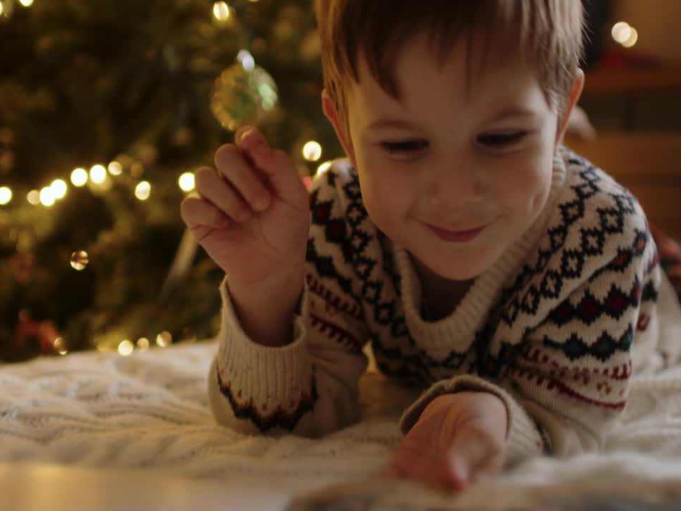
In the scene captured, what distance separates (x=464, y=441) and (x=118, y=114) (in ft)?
3.18

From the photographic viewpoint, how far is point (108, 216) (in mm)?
1216

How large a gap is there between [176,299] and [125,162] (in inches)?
9.9

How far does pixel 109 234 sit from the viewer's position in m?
1.17

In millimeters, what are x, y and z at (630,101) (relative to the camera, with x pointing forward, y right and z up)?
(2162, 872, 464)

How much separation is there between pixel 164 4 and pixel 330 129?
36 cm

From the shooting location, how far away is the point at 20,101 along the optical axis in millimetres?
1106

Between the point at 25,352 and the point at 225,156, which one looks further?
the point at 25,352

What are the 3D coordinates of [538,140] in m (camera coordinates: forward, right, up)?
(0.56, 0.15, 0.09)

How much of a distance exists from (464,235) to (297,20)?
2.88 feet

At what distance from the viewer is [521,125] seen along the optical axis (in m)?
0.54

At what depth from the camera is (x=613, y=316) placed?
0.64 m

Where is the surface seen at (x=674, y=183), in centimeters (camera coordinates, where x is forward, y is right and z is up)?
(184, 85, 18)

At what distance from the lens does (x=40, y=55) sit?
1.16m

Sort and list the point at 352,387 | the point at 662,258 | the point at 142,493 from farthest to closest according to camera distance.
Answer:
the point at 662,258 > the point at 352,387 > the point at 142,493

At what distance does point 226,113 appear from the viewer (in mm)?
947

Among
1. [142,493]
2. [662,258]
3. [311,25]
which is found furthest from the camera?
[311,25]

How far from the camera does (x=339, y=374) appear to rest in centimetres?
72

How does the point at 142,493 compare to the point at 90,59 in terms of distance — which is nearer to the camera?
the point at 142,493

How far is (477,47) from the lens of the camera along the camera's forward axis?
518 mm

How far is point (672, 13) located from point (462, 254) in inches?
76.2

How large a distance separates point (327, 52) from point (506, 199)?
200 mm
